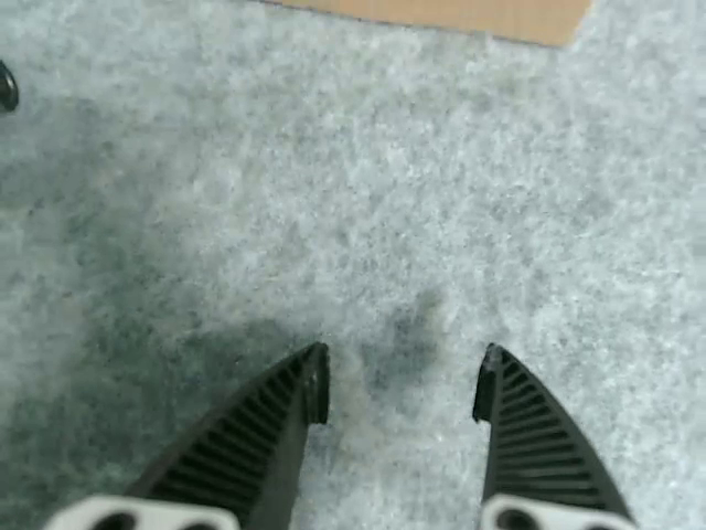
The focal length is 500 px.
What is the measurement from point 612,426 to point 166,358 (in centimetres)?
12.6

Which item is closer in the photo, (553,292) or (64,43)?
(553,292)

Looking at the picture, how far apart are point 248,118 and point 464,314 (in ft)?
0.31

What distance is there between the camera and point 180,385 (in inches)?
5.52

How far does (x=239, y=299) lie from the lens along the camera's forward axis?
0.15 meters

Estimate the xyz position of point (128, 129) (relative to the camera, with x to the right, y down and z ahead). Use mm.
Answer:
(-78, -45, 164)

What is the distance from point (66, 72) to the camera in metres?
0.17

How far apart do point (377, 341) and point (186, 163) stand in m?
0.08

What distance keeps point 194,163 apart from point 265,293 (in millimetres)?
49

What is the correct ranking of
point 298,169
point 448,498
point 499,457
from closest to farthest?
point 499,457, point 448,498, point 298,169

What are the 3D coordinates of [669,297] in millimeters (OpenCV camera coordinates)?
(89, 9, 148)

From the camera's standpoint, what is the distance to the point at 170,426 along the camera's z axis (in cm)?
13.7

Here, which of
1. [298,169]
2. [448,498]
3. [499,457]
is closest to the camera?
[499,457]

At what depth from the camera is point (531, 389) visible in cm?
10.7

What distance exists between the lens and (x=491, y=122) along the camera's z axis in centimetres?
16.4

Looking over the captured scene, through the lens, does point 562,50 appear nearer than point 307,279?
No

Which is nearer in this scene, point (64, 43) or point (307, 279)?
point (307, 279)

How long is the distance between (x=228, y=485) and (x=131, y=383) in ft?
0.23

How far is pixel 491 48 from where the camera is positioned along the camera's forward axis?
0.17 metres

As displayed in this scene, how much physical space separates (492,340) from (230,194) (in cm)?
9.2

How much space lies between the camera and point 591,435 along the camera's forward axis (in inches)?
5.42

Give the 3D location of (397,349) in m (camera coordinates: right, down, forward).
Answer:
(0.009, 0.024, 0.144)

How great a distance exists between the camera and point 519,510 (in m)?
0.07
